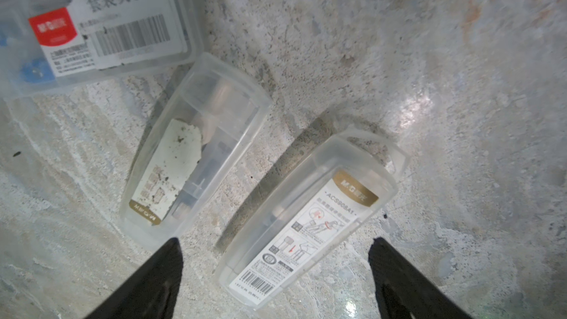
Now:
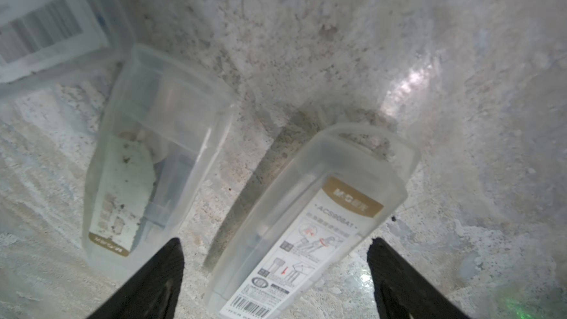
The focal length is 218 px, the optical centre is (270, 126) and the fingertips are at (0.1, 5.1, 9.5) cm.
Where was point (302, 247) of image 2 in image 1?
[309, 228]
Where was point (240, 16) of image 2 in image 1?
[282, 40]
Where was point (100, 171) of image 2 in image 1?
[155, 147]
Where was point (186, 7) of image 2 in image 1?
[242, 29]
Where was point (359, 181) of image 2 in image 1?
[362, 175]
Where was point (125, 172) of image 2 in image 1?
[176, 150]
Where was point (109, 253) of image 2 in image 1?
[142, 220]
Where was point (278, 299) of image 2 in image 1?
[282, 276]
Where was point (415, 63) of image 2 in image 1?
[410, 91]
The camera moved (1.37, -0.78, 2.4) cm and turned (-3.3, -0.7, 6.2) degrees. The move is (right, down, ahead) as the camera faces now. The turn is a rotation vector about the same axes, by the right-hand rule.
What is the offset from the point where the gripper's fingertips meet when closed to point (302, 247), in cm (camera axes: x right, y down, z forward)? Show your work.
Same point in image 1: (309, 228)
Lens distortion: small
With the camera's turn undone = (309, 228) rotated by (3.3, 0.7, -6.2) degrees = (321, 209)
Parallax in y = 209 − 247 = -38 px
Pixels from centre = 209 − 126 = 83 px
Depth = (focal length × move down − pixels from centre × move ahead) ÷ parallax = (218 × (-0.78) − 83 × 2.4) ÷ (-38) = (-170.04 − 199.2) ÷ (-38) = -369.24 ÷ (-38) = 9.7 cm
Right of the camera ≈ 1.4 cm
Down from the camera ≈ 5.0 cm
Offset = (right, down, depth) − fingertips = (1.4, 5.0, 9.7) − (0.1, 5.1, 9.5) = (1.3, -0.1, 0.2) cm
Between the fingers? yes
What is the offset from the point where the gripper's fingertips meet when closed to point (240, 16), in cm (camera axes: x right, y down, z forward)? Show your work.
Same point in image 1: (282, 40)
Lens distortion: small
With the camera's turn undone = (282, 40) rotated by (3.3, 0.7, -6.2) degrees = (275, 24)
Parallax in x = 275 − 240 = 35 px
Pixels from centre = 275 − 270 = 5 px
Depth = (focal length × move right − pixels from centre × move ahead) ÷ parallax = (218 × 1.37 − 5 × 2.4) ÷ 35 = (298.66 − 12) ÷ 35 = 286.66 ÷ 35 = 8.2 cm
Right of the camera ≈ -1.2 cm
Down from the camera ≈ -3.9 cm
Offset = (right, down, depth) − fingertips = (-1.2, -3.9, 8.2) − (0.1, 5.1, 9.5) = (-1.3, -9.0, -1.3) cm
Between the fingers? no
